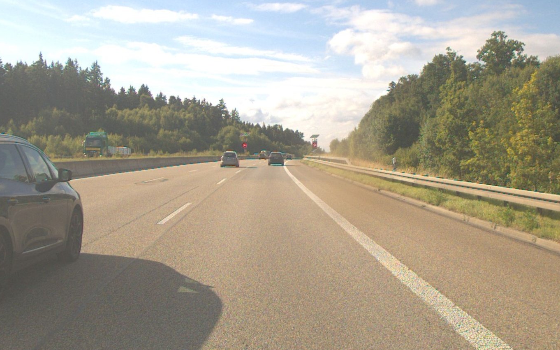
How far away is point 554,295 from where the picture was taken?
7.43 m

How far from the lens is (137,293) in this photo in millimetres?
7022

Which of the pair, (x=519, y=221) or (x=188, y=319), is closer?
(x=188, y=319)

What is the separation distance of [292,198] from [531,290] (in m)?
14.2

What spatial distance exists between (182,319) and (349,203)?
563 inches

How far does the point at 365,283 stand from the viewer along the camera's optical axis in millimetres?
7864

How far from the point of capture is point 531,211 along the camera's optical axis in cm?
1317

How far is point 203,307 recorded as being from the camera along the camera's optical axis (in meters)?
6.45

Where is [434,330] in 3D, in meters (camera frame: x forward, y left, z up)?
(5.79, -1.33, -1.27)

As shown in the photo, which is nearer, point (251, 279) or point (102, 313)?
point (102, 313)

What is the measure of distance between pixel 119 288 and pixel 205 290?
960 millimetres

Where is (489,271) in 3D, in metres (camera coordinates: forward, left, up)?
(8.75, -2.73, -1.20)

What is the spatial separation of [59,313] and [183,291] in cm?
144

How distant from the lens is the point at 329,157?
2591 inches

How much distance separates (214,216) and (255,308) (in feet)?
30.0

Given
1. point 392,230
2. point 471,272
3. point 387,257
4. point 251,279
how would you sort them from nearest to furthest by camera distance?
point 251,279 < point 471,272 < point 387,257 < point 392,230

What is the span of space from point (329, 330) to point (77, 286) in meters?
3.16

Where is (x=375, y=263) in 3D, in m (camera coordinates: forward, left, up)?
(9.26, -1.33, -1.17)

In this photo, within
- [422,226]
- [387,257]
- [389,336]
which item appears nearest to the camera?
[389,336]

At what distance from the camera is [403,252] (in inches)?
407

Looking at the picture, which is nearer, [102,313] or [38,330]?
[38,330]

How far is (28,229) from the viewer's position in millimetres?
7061

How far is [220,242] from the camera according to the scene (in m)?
11.2
